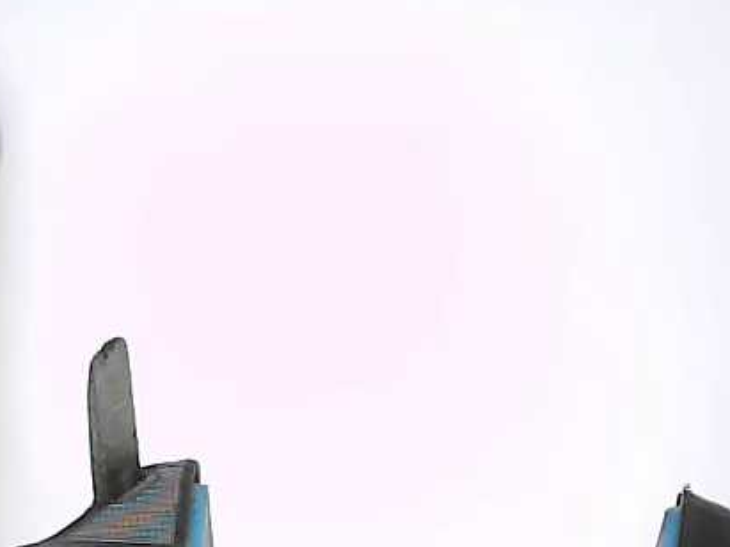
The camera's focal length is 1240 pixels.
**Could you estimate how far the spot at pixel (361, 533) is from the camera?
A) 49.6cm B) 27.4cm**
B) 27.4cm

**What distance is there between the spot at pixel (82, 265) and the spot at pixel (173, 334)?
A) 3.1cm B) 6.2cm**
A) 3.1cm

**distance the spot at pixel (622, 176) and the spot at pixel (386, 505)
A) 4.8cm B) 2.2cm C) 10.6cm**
C) 10.6cm

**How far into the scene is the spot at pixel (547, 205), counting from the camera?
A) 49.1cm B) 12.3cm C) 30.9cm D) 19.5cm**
C) 30.9cm

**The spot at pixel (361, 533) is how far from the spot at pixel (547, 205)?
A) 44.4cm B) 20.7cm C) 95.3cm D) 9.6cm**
D) 9.6cm

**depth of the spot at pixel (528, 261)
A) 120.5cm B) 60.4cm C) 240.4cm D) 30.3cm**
D) 30.3cm

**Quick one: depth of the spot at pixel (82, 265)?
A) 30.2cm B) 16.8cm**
A) 30.2cm

